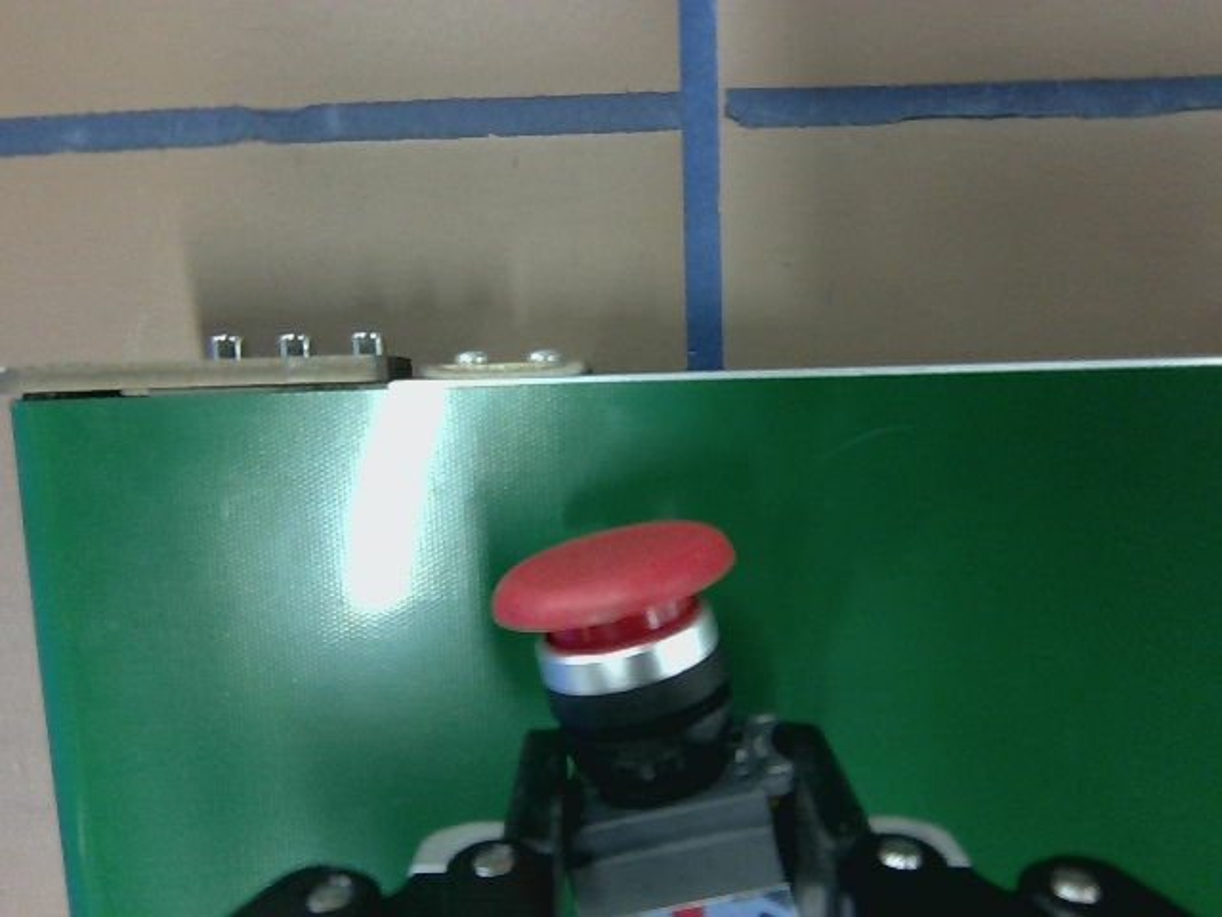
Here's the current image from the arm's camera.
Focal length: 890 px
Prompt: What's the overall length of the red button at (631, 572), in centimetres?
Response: I'd put the red button at (631, 572) at 4.4 cm.

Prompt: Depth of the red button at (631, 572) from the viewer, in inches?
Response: Around 5.9 in.

